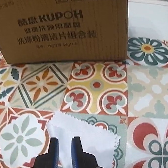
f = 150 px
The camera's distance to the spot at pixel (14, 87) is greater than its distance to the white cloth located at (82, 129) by 2.7 in.
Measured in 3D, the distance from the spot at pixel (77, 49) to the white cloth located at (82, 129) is 5.1 in.
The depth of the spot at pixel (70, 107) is 8.1 in.
